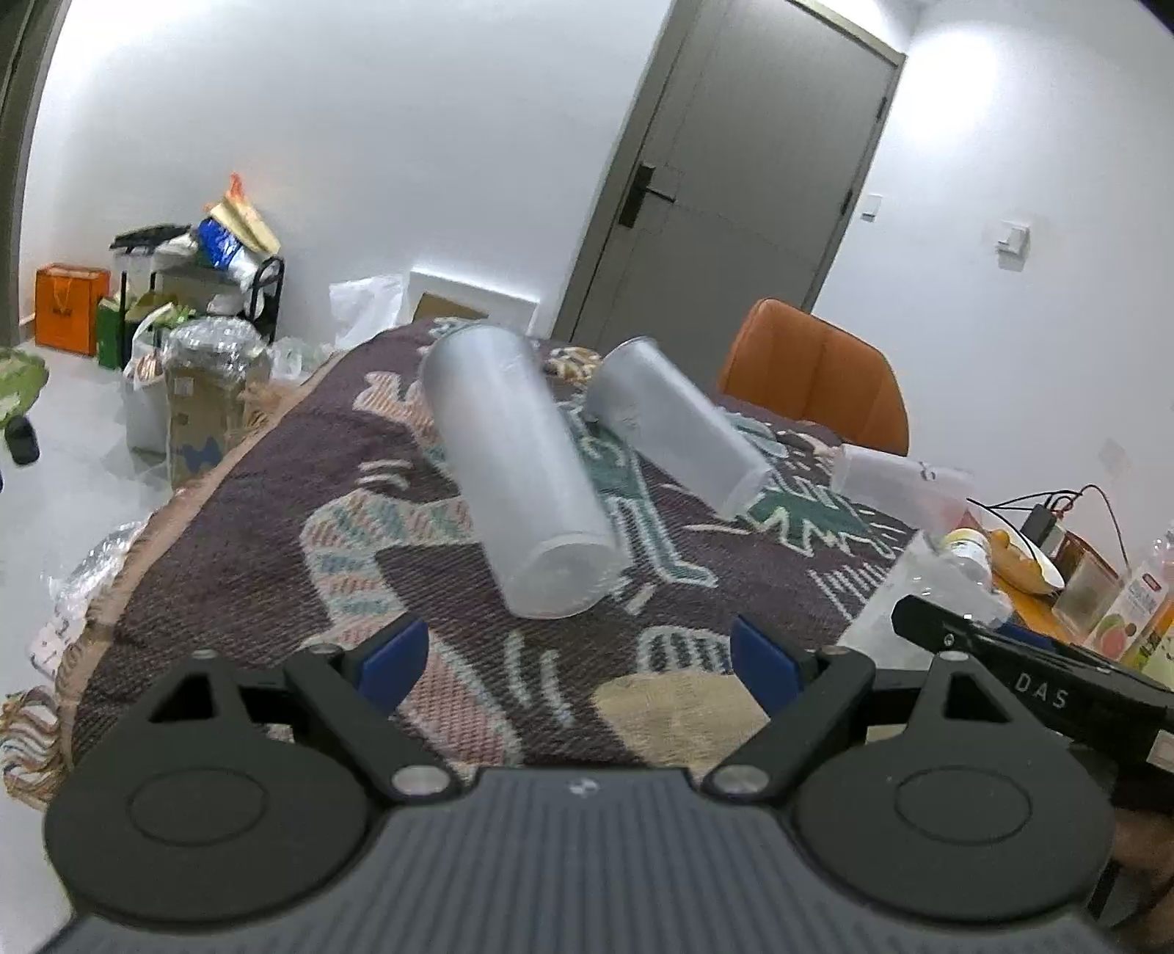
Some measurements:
What's the real length of the cup seen at (x=637, y=392), longest dimension? Answer in cm. 15.5
